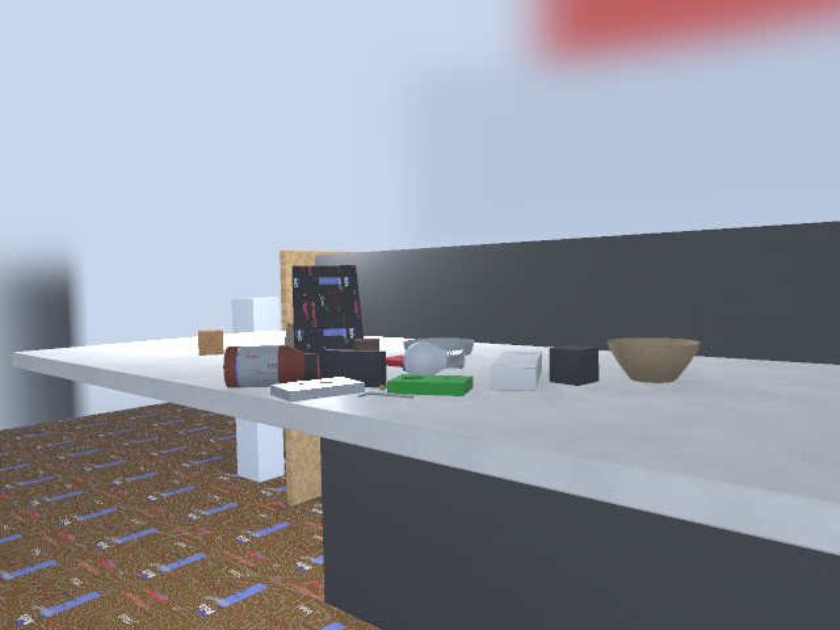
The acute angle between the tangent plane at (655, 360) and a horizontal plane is 61°.
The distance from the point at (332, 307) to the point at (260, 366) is 15.4 cm.
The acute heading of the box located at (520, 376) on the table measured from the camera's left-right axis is 77°.
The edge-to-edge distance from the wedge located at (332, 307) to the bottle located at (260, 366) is 1.8 cm.
